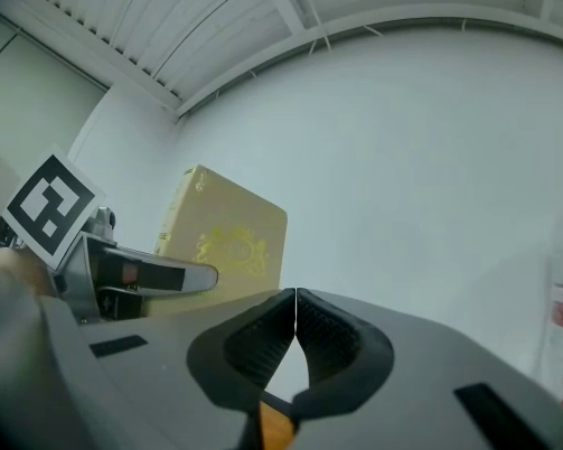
Tell me by how much the point at [158, 163] is farther from the camera than the point at [302, 83]. In centimeters, please.
=> 90.4
how far is the point at [366, 113] from the point at [302, 83] in real life
In centimeters, please.
=> 54.6
Find the distance between the point at [366, 113] and the camera. In centimeters, please.
=> 57.1
quick q: the point at [249, 146] farther from cam than the point at [431, 96]? Yes or no?
=> yes
Does the point at [241, 106] appear closer to the camera than the point at [350, 78] in this picture? Yes or no?
=> no
So how far is the point at [241, 106] from the point at [431, 96]? In centimeters, please.
=> 125.7
